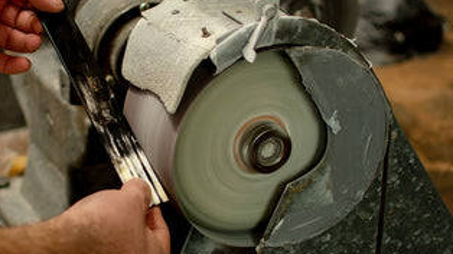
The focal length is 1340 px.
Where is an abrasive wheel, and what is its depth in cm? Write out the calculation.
Position in the image: (231, 143)
Opposite edges: (168, 191), (303, 90)
Apparent span = sqrt((303 - 168)**2 + (191 - 90)**2) = 169 px
Real span ~ 14.6 cm
Distance from the camera = focal length * real span / apparent span = 1340 * 14.6 / 169 = 115.8 cm
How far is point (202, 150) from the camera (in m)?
1.151
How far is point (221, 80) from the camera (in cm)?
112.7
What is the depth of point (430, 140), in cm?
185.4
